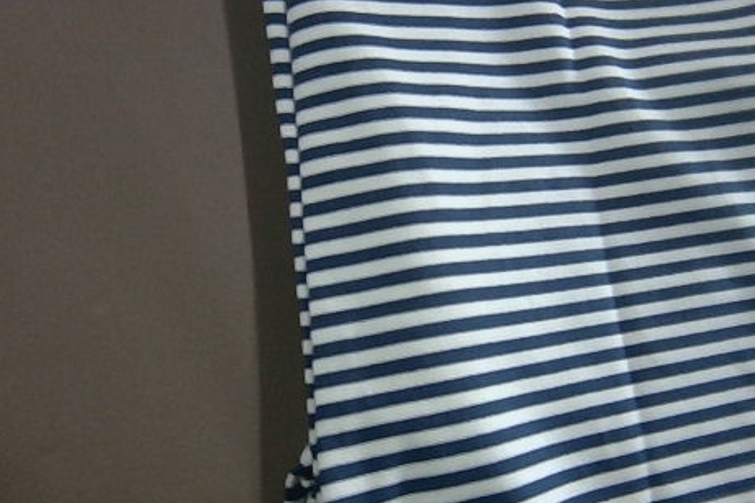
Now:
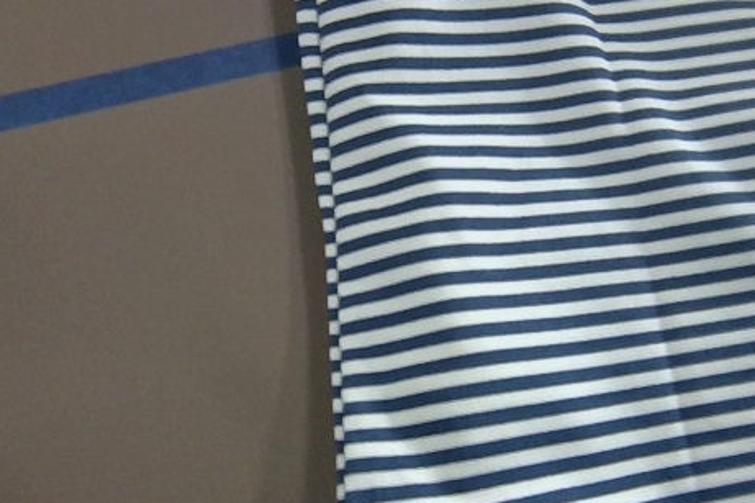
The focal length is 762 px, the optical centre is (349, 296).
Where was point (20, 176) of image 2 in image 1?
out of view
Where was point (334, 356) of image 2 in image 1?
moved
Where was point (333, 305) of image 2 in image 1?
moved
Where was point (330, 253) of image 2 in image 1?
moved
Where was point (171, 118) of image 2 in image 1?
out of view
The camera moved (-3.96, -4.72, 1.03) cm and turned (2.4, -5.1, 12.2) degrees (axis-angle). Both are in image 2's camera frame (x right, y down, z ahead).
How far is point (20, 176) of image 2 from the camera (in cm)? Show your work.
Match in image 1: out of view, so can't triangulate
Estimated depth: about 19.0 cm
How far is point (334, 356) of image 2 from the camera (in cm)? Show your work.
Match in image 1: it moved, so can't triangulate
Estimated depth: about 17.8 cm
